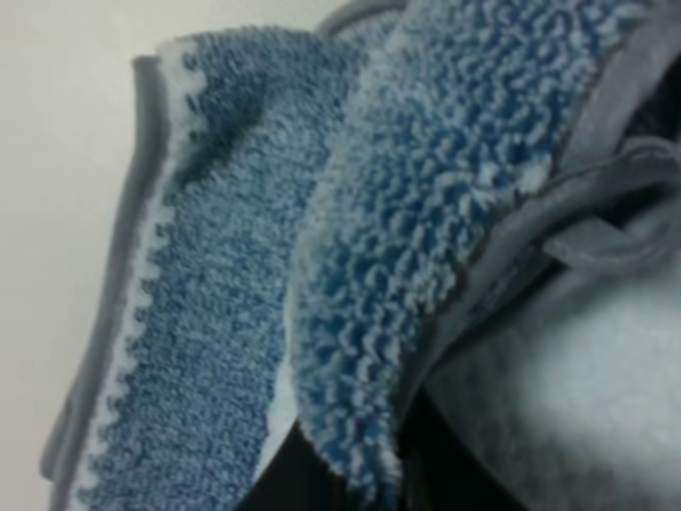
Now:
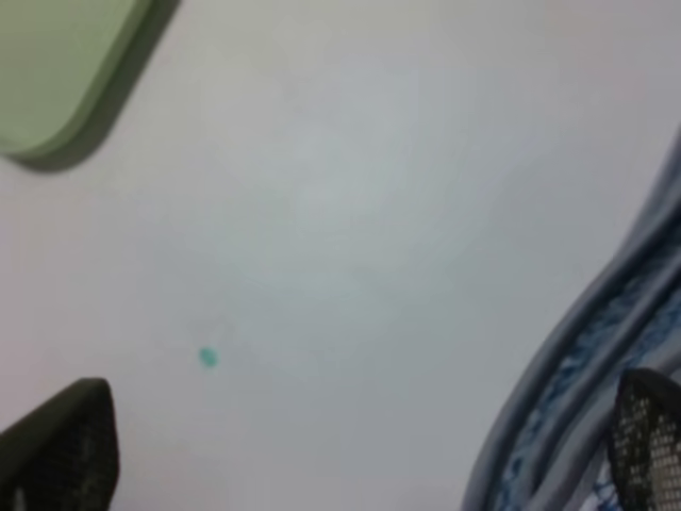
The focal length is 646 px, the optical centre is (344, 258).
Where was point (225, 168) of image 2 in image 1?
out of view
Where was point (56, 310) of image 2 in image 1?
out of view
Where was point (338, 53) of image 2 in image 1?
out of view
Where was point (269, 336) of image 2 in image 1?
out of view
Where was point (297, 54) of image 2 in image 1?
out of view
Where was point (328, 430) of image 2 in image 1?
out of view
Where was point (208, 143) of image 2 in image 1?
out of view
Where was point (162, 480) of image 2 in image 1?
out of view
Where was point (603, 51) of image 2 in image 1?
out of view
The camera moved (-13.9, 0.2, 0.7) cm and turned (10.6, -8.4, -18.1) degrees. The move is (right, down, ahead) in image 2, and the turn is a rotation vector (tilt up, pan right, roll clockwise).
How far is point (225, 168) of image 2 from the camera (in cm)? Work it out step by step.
Same point in image 1: out of view, so can't triangulate
Estimated depth: about 28.5 cm
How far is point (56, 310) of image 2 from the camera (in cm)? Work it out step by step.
Same point in image 1: out of view, so can't triangulate
Estimated depth: about 30.2 cm
